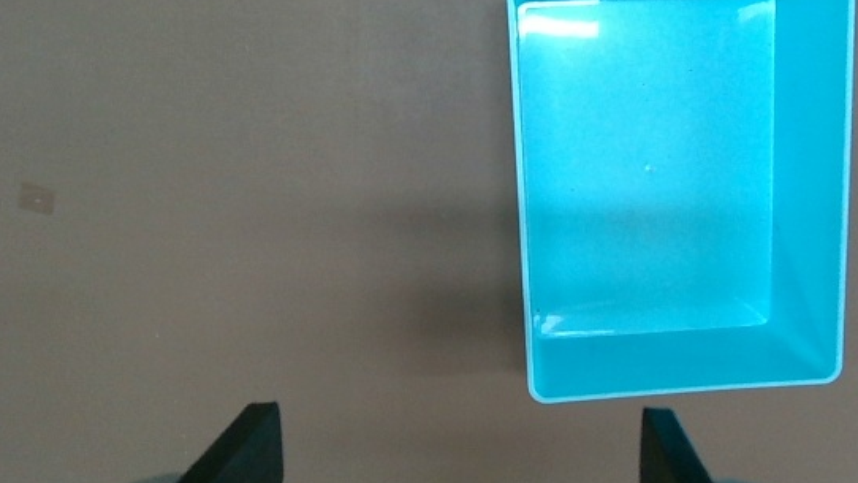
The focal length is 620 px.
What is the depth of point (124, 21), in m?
0.508
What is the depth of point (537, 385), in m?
0.466
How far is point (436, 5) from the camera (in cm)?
51.2
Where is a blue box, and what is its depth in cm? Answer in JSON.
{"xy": [804, 167], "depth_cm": 49.3}
